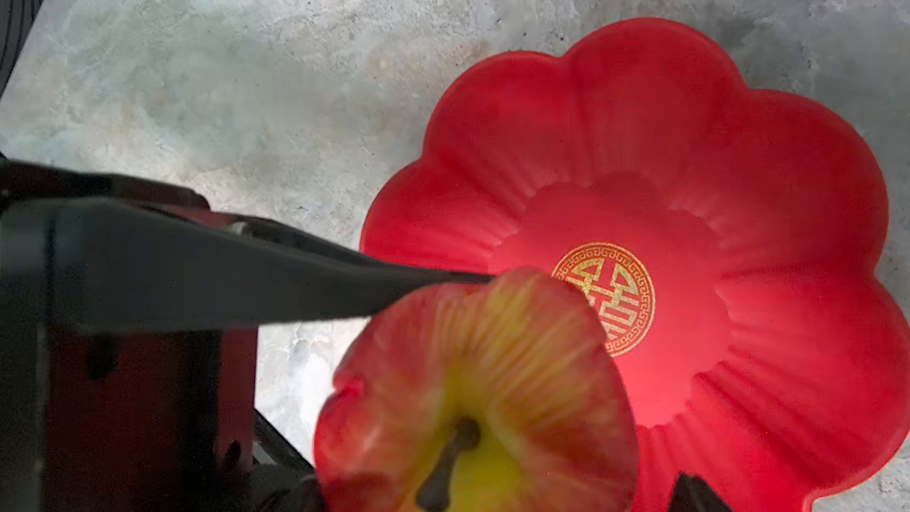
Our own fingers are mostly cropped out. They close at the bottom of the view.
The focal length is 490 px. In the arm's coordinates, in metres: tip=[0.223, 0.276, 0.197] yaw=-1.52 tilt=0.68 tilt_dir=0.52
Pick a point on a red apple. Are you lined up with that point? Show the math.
Red apple: at (478, 460)
Spot straight below the gripper: (490, 504)
Offset right in the picture ≈ 0.004 m
Offset up in the picture ≈ 0.013 m
Picture right, in the arm's axes = (cos(yaw), sin(yaw)) = (cos(-1.52), sin(-1.52)) = (0.051, -0.999)
Picture up, in the arm's axes = (-sin(yaw), cos(yaw)) = (0.999, 0.051)
Move = offset right × picture right + offset up × picture up = 0.004 × (0.051, -0.999) + 0.013 × (0.999, 0.051) = (0.013, -0.003) m
Target = tip + move = (0.223, 0.276) + (0.013, -0.003) = (0.236, 0.273) m
Distance to move = √(0.013² + (-0.003)²) = 0.013 m
Lined up (within 0.02 m)? 0.013 < 0.02, so yes
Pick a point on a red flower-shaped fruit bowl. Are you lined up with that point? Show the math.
Red flower-shaped fruit bowl: at (608, 165)
Spot straight below the gripper: (490, 504)
Offset right in the picture ≈ 0.004 m
Offset up in the picture ≈ 0.105 m
Picture right, in the arm's axes = (cos(yaw), sin(yaw)) = (cos(-1.52), sin(-1.52)) = (0.051, -0.999)
Picture up, in the arm's axes = (-sin(yaw), cos(yaw)) = (0.999, 0.051)
Move = offset right × picture right + offset up × picture up = 0.004 × (0.051, -0.999) + 0.105 × (0.999, 0.051) = (0.105, 0.001) m
Target = tip + move = (0.223, 0.276) + (0.105, 0.001) = (0.328, 0.277) m
Distance to move = √(0.105² + 0.001²) = 0.105 m
Lined up (within 0.02 m)? 0.105 ≥ 0.02, so no
